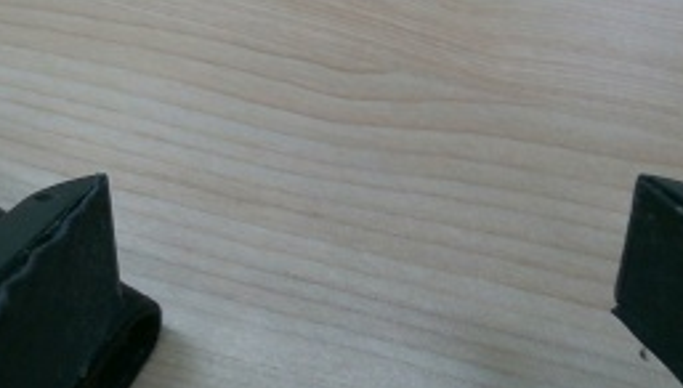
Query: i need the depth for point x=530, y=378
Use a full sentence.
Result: Looking through the camera, point x=530, y=378 is about 0.124m away.
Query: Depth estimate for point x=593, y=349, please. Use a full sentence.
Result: The camera depth at point x=593, y=349 is 0.128m.
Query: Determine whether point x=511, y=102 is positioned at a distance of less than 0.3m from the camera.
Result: yes
